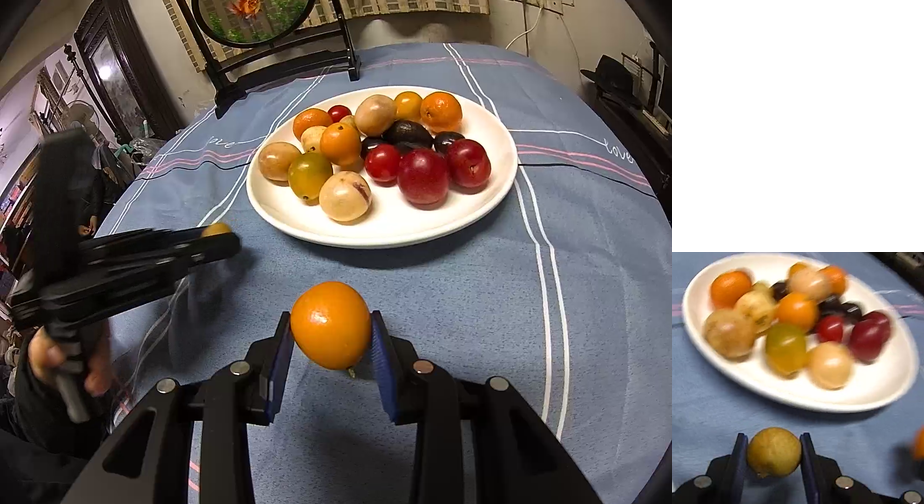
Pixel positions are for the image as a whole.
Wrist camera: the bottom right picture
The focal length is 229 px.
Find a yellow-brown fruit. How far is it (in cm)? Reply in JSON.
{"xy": [773, 456], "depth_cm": 10.5}
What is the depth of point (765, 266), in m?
0.28
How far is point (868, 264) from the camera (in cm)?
42.9
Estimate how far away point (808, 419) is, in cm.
17.7
